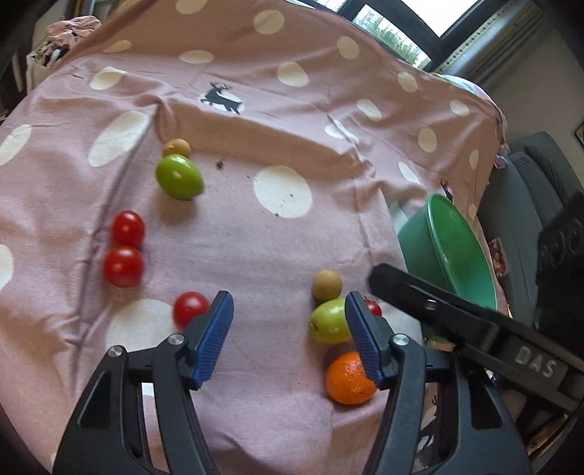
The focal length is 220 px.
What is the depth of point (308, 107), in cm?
34.9
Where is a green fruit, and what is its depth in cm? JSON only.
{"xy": [179, 177], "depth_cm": 15.7}
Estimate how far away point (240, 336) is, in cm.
14.7
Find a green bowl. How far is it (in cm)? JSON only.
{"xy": [429, 258], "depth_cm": 18.9}
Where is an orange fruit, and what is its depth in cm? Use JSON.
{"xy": [347, 384], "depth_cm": 12.9}
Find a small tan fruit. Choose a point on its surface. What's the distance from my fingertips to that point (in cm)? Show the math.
Where the fingertips would meet: at (292, 297), depth ≈ 13.1 cm
Small tan fruit: at (327, 282), depth ≈ 17.9 cm
Ahead = object depth - fingertip depth = 17.9 - 13.1 = 4.8 cm
Right of the fingertips ≈ 2.9 cm
Down from the fingertips ≈ 0.1 cm
Distance = √(ahead² + right² + down²) = √(4.8² + 2.9² + 0.1²) = 5.6 cm
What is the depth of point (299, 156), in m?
0.25
